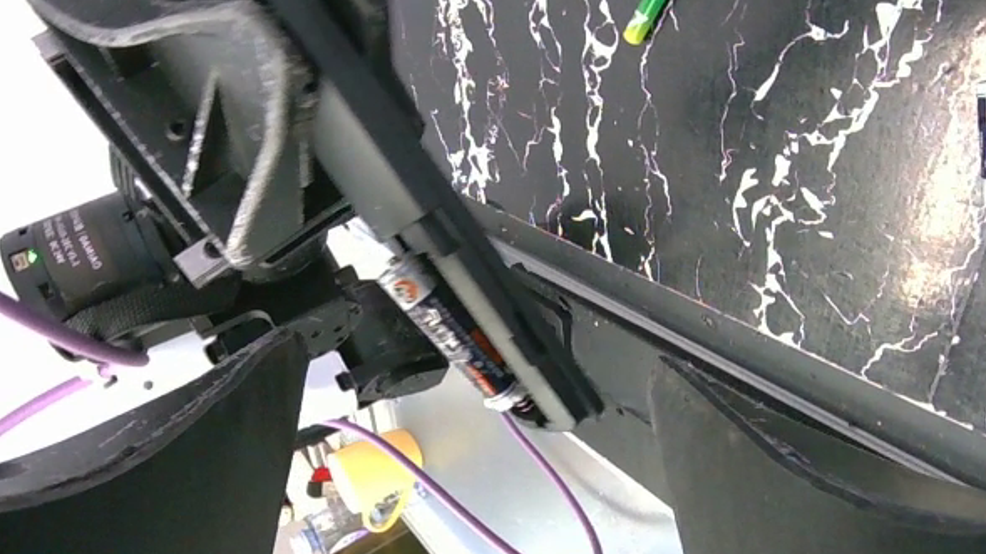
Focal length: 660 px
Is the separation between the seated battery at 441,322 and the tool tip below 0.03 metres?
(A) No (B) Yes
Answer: (B) Yes
